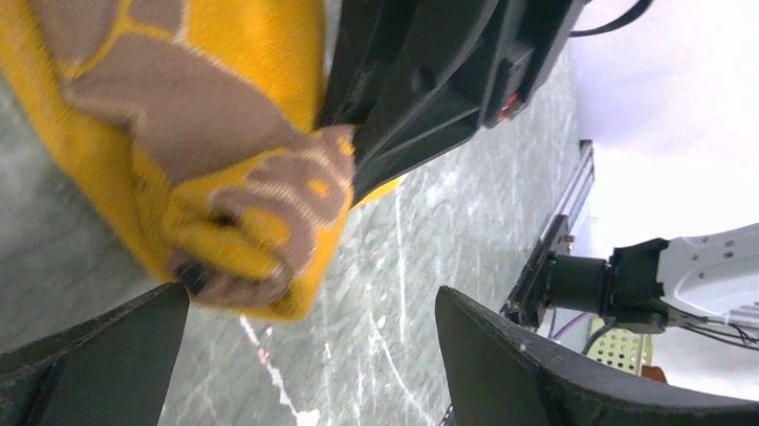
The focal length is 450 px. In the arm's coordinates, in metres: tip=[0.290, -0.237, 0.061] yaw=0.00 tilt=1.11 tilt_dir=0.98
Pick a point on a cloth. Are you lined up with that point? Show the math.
Cloth: at (164, 76)
Going straight down, the gripper lands at: (309, 294)
Offset right in the picture ≈ -0.030 m
Offset up in the picture ≈ 0.072 m
Picture right, in the arm's axes = (cos(yaw), sin(yaw)) = (cos(0.00), sin(0.00)) = (1.000, 0.000)
Picture up, in the arm's axes = (-sin(yaw), cos(yaw)) = (0.000, 1.000)
Move = offset right · picture right + offset up · picture up = -0.030 · (1.000, 0.000) + 0.072 · (0.000, 1.000) = (-0.030, 0.072) m
Goal = tip + move = (0.290, -0.237) + (-0.030, 0.072) = (0.260, -0.165) m
Distance to move = √((-0.030)² + 0.072²) = 0.078 m
Lined up (within 0.02 m)? 0.078 ≥ 0.02, so no
